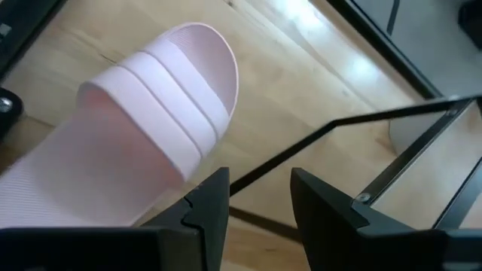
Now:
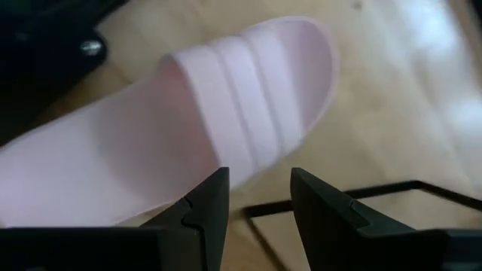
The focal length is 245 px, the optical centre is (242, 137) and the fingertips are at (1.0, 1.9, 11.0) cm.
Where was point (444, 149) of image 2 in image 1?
[342, 91]
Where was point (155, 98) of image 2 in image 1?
[87, 127]
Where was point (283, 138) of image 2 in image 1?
[215, 126]
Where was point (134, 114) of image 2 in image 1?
[72, 149]
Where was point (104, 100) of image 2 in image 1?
[39, 146]
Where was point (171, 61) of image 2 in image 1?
[91, 86]
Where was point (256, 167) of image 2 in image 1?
[201, 156]
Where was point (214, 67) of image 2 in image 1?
[134, 82]
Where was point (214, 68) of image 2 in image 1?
[134, 83]
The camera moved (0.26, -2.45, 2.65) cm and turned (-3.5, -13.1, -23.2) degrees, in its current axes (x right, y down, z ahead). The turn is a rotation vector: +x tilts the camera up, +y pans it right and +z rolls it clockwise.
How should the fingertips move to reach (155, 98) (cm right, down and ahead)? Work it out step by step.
Match in image 1: (87, 127)
Lens distortion: small
With the camera's turn undone = (87, 127) rotated by (3.5, 13.1, 23.2) degrees = (171, 70)
Disparity in y = 70 - 98 = -28 px
Pixels from centre = 70 - 137 = -67 px
Depth = (focal length * move down - pixels from centre * move ahead) / disparity = (245 * (-2.45) - (-67) * 2.65) / (-28) = (-600.25 - (-177.55)) / (-28) = -422.7 / (-28) = 15.1 cm
Right of the camera = (x - centre x) * depth / focal length = (155 - 242) * 15.1 / 245 = -5.4 cm
Down from the camera = (y - centre y) * depth / focal length = (98 - 137) * 15.1 / 245 = -2.4 cm
Offset = (right, down, depth) - fingertips = (-5.4, -2.4, 15.1) - (1.0, 1.9, 11.0) = (-6.4, -4.3, 4.1) cm
Between the fingers? no
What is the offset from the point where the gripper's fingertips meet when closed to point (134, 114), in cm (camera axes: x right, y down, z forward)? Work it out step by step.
Match in image 1: (72, 149)
Lens distortion: small
With the camera's turn undone = (72, 149) rotated by (3.5, 13.1, 23.2) degrees = (153, 84)
Disparity in y = 84 - 114 = -30 px
Pixels from centre = 84 - 137 = -53 px
Depth = (focal length * move down - pixels from centre * move ahead) / disparity = (245 * (-2.45) - (-53) * 2.65) / (-30) = (-600.25 - (-140.45)) / (-30) = -459.8 / (-30) = 15.3 cm
Right of the camera = (x - centre x) * depth / focal length = (134 - 242) * 15.3 / 245 = -6.7 cm
Down from the camera = (y - centre y) * depth / focal length = (114 - 137) * 15.3 / 245 = -1.4 cm
Offset = (right, down, depth) - fingertips = (-6.7, -1.4, 15.3) - (1.0, 1.9, 11.0) = (-7.7, -3.3, 4.3) cm
Between the fingers? no
